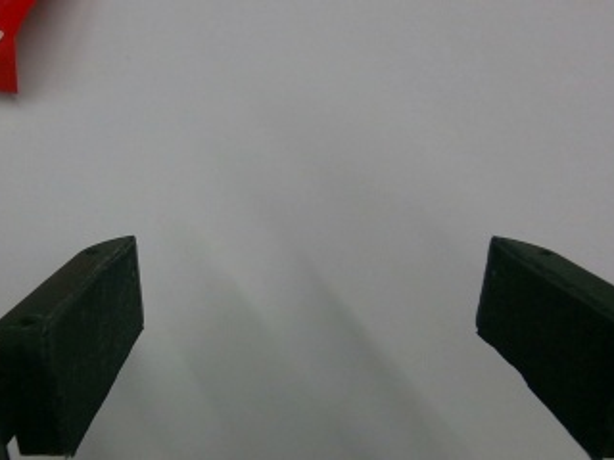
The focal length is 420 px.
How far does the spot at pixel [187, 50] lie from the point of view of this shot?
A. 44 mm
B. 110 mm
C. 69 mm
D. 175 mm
D
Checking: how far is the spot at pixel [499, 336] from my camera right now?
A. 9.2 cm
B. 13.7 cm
A
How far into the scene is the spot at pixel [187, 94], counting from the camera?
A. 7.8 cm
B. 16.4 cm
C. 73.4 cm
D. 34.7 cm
B
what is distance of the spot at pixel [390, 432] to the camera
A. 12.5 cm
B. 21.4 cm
A
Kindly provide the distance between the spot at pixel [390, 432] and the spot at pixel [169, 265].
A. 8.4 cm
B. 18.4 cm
A
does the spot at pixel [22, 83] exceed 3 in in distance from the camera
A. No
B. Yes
B
